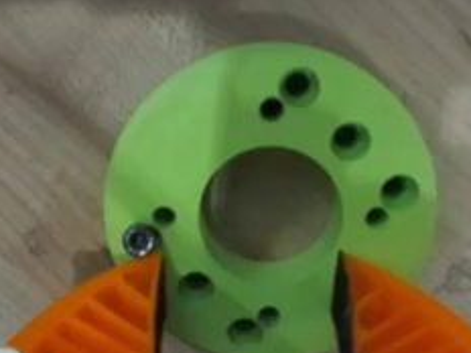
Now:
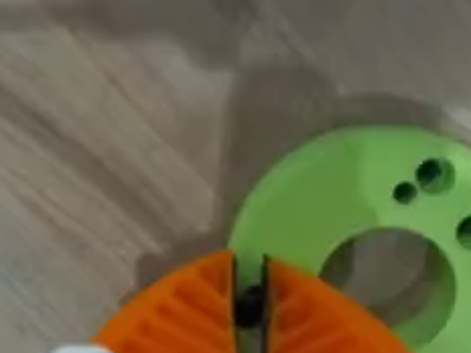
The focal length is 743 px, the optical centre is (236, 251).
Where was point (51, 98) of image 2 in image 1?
out of view
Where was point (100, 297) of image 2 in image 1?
out of view
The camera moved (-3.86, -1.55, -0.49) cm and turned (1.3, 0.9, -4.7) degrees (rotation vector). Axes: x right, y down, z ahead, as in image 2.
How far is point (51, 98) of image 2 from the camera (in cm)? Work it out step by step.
Match in image 1: out of view, so can't triangulate
Depth ≈ 20.8 cm
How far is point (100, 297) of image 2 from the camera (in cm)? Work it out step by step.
Match in image 1: out of view, so can't triangulate
Depth ≈ 22.4 cm
